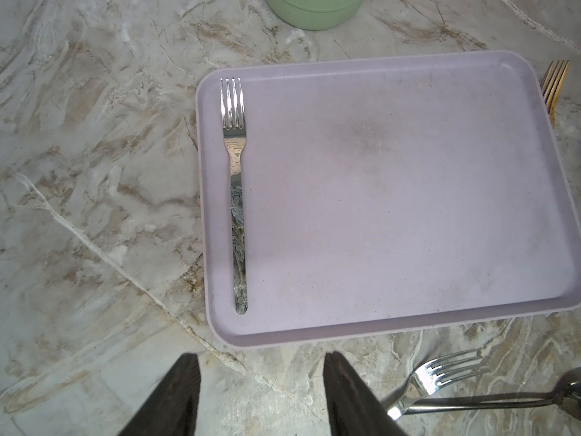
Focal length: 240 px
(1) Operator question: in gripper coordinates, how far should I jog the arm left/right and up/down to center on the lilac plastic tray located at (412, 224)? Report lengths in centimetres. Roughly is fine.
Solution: right 15 and down 3
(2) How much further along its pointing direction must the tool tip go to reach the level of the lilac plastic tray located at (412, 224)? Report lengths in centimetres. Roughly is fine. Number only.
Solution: 16
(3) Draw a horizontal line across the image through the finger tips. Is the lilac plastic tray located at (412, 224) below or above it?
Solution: above
